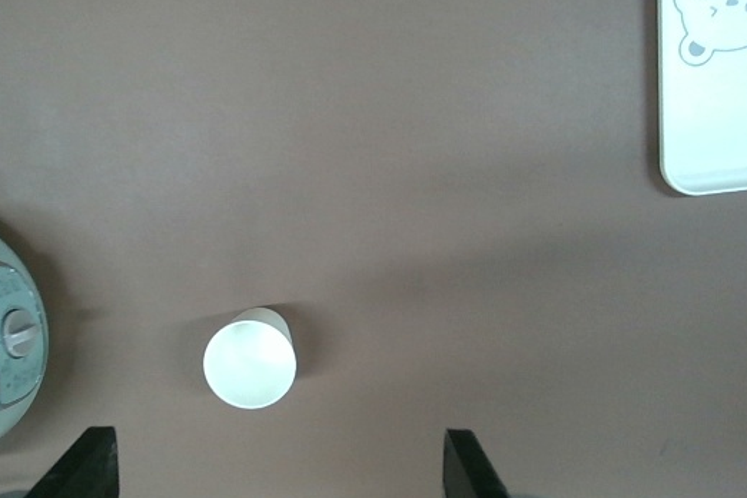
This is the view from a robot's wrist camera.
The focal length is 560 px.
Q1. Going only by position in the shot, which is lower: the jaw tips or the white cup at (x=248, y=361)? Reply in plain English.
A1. In the shot, the jaw tips appear lower than the white cup at (x=248, y=361).

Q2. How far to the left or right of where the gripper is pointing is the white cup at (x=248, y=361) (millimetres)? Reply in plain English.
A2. To line the gripper up with the white cup at (x=248, y=361), it needs to move 47 millimetres to the left.

